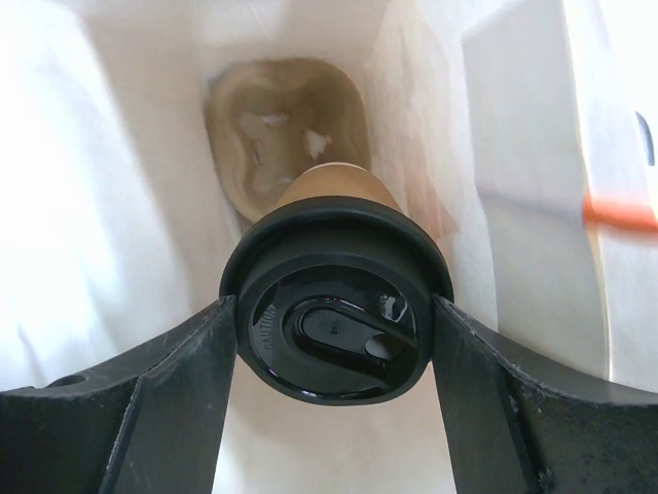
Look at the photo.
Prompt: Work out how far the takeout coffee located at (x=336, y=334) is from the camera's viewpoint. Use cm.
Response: 14

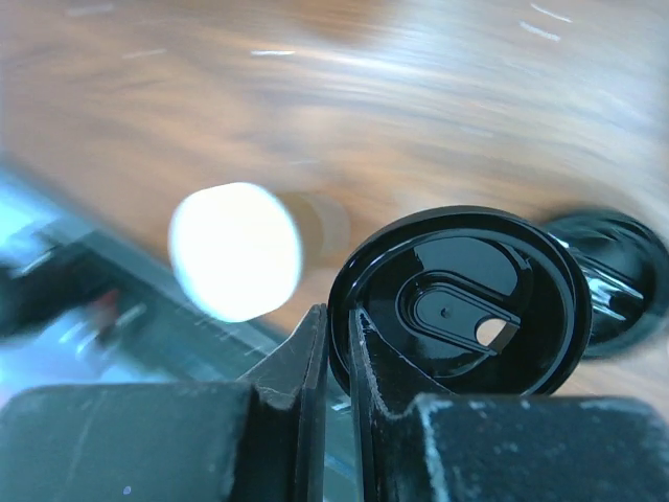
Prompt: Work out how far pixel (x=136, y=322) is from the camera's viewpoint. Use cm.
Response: 50

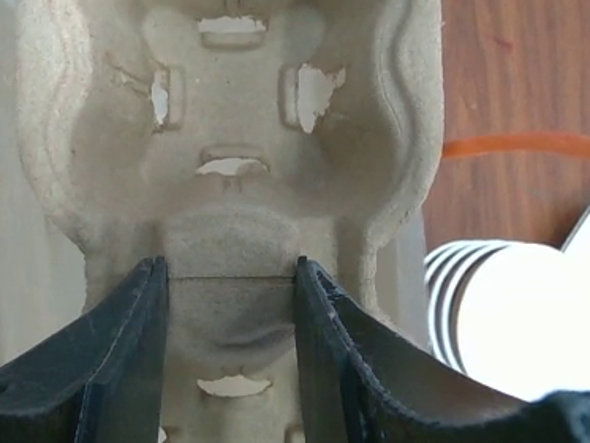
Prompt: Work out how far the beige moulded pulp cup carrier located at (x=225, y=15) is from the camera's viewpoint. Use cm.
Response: 17

